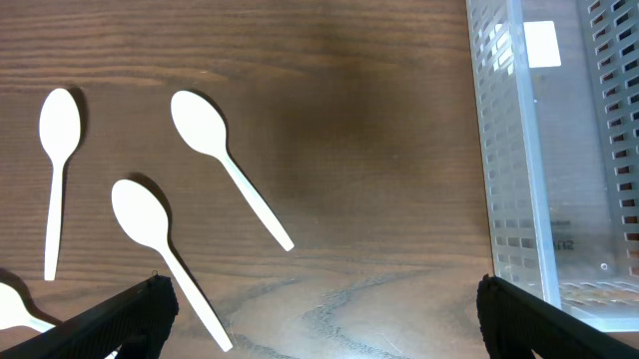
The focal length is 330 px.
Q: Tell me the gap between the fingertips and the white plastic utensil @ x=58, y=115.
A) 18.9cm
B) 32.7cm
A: B
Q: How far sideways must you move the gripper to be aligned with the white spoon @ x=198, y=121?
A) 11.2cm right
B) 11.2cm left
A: B
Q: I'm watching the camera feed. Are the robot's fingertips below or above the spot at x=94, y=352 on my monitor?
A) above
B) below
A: A
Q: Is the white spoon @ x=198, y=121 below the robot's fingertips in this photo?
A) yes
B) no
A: B
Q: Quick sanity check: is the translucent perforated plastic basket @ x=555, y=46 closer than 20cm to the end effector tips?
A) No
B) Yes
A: A
